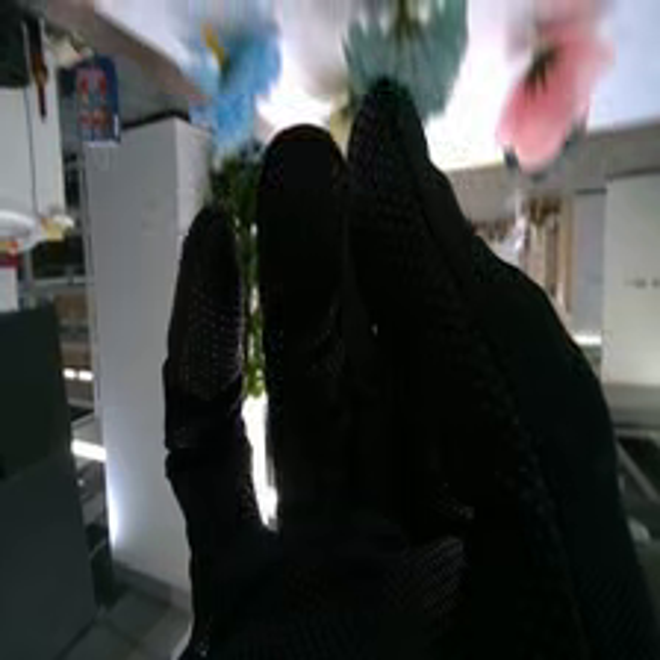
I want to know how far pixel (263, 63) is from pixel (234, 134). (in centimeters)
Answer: 2.4 centimeters
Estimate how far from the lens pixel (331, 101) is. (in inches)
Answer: That's 9.0 inches.
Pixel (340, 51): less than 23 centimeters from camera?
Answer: Yes.
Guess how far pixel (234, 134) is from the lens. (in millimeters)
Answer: Close to 166 millimeters.
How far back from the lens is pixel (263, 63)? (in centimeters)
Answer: Roughly 16.4 centimeters.
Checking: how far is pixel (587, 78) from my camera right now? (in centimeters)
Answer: Around 16.6 centimeters.
